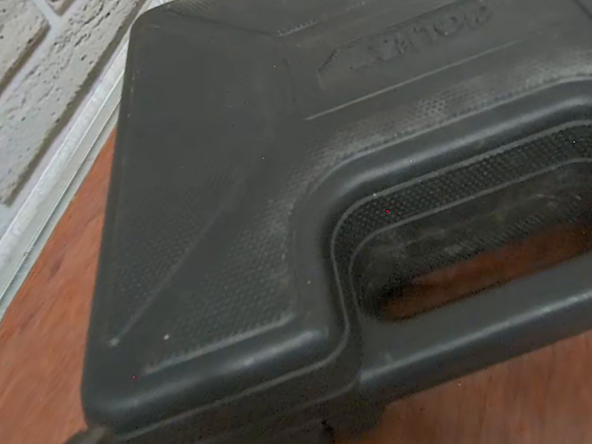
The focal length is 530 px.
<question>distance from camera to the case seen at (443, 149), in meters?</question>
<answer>0.154 meters</answer>
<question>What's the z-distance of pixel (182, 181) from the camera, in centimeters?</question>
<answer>18.9 centimeters</answer>
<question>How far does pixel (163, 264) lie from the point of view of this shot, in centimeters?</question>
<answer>17.0 centimeters</answer>
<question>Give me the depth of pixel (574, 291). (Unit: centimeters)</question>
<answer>14.5 centimeters</answer>
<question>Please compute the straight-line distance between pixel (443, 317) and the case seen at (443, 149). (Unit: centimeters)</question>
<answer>4.6 centimeters</answer>
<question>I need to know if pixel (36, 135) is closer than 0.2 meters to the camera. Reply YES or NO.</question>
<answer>NO</answer>
